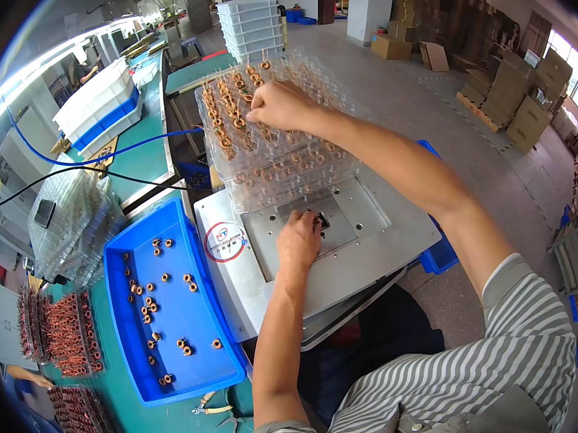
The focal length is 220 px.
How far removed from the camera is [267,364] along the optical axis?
0.975 ft

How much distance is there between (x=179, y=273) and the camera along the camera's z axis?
482 mm

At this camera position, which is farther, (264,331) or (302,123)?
(264,331)

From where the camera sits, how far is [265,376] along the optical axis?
0.28m

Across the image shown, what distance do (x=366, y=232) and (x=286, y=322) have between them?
258mm

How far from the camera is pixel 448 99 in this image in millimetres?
1816

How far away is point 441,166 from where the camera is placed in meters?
0.22

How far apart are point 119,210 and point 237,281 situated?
0.47 meters

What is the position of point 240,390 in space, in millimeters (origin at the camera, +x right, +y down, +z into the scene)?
(-110, 358, 348)

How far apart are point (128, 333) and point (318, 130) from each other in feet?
1.90

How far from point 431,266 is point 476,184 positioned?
52.15 inches

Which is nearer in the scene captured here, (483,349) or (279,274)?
(483,349)

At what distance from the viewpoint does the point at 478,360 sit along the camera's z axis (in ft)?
0.43

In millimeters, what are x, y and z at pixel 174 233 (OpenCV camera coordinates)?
(-304, 40, 528)

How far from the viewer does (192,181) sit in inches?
60.50

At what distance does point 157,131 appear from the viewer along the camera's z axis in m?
0.77

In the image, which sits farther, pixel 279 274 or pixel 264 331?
pixel 279 274

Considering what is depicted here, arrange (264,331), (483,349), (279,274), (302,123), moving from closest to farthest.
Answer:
(483,349) < (302,123) < (264,331) < (279,274)

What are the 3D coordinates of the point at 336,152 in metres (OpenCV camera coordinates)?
(0.094, -0.129, 0.427)

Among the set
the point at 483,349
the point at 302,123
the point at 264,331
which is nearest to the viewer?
the point at 483,349

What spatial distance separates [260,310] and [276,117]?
336 millimetres

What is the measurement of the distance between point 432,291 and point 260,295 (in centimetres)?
109.3

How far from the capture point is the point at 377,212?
48.0cm
